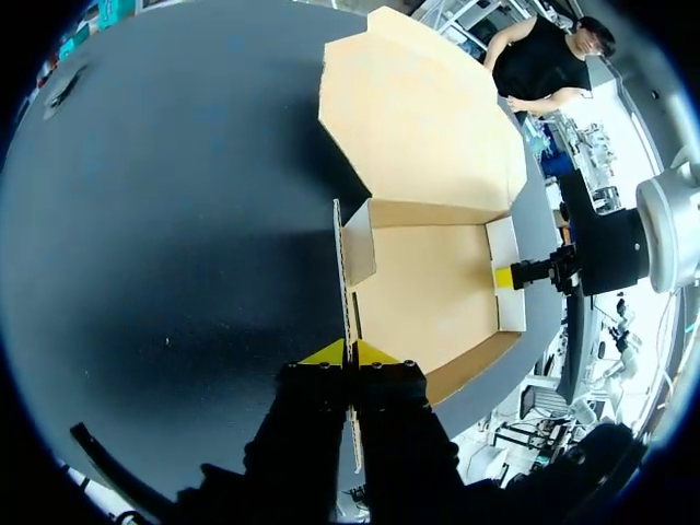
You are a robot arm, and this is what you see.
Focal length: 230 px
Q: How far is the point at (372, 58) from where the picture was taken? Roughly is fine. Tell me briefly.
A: It's about 118 mm away.
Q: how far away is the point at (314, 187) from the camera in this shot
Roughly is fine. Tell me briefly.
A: About 164 mm.
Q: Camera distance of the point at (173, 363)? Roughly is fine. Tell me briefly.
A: Its depth is about 103 mm.
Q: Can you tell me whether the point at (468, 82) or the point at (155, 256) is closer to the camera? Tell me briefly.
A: The nearer one is the point at (155, 256).
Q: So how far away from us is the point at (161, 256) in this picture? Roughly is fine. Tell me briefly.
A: Somewhere near 111 mm.
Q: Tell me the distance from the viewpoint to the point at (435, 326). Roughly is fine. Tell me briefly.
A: Looks like 190 mm.
